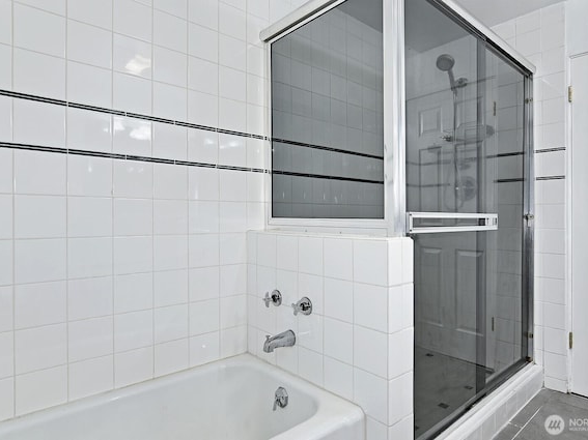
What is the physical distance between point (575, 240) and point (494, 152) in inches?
33.4

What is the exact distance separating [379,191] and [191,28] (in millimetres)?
1173

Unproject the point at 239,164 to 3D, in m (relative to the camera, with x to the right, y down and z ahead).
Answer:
(-0.28, -0.29, 1.93)

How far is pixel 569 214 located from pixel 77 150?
2.68 meters

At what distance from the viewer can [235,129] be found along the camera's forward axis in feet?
6.31

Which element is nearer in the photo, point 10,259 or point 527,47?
point 10,259

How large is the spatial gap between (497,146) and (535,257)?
87cm

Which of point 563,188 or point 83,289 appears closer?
point 83,289

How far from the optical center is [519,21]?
8.13 feet

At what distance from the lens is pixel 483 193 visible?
6.26 feet

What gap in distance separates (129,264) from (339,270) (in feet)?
2.89

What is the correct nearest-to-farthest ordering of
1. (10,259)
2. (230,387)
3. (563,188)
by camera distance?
(10,259) → (230,387) → (563,188)

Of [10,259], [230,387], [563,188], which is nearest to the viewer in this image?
[10,259]

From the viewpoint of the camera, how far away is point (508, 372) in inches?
83.4

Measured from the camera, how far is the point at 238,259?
6.39 ft

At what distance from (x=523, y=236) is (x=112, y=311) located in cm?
235

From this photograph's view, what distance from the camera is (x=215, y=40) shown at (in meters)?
1.84

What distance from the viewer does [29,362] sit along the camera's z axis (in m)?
1.38

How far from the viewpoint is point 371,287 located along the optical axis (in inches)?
52.5

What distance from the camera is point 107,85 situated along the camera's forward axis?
1.54 metres

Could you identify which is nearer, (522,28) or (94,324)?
(94,324)

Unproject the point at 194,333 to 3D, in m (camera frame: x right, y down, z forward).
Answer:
(-0.47, 0.54, 1.78)

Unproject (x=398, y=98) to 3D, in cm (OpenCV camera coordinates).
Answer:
(39, -46, 139)
